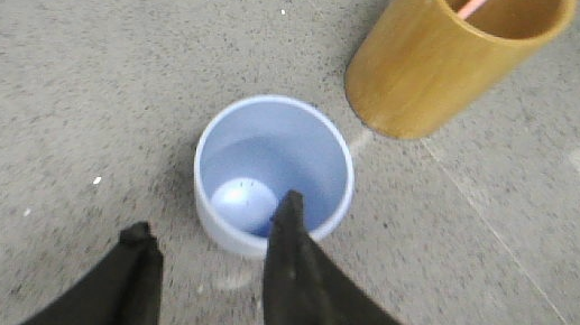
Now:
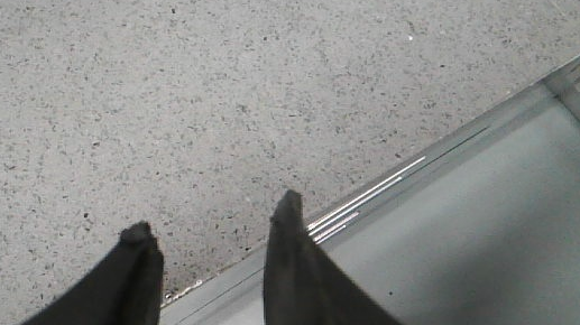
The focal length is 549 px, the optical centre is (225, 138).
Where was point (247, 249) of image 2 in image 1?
out of view
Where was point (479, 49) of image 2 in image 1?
out of view
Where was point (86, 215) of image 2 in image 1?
out of view
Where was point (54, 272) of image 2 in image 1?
out of view
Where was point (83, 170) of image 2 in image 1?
out of view
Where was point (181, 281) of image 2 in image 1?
out of view
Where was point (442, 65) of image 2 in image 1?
out of view
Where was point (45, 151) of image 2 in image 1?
out of view
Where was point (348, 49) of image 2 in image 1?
out of view
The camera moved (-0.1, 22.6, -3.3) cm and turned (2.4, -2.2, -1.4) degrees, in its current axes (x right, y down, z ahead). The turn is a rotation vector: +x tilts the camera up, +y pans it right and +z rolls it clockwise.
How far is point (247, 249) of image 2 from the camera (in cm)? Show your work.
In image 1: out of view, so can't triangulate
Depth ≈ 30.1 cm
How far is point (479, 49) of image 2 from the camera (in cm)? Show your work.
In image 1: out of view, so can't triangulate
Depth ≈ 36.2 cm
